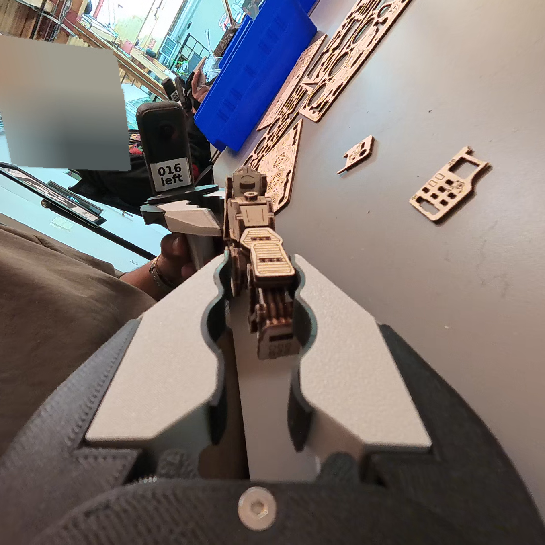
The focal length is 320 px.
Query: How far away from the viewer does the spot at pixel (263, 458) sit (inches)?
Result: 7.2 inches
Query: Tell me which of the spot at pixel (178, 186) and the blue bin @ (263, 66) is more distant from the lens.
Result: the blue bin @ (263, 66)
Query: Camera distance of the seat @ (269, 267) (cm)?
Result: 12.6 centimetres
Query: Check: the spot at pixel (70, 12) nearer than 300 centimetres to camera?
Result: no
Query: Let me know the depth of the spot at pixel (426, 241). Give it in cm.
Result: 17.0 centimetres
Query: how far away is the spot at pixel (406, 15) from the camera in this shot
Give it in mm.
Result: 331 millimetres
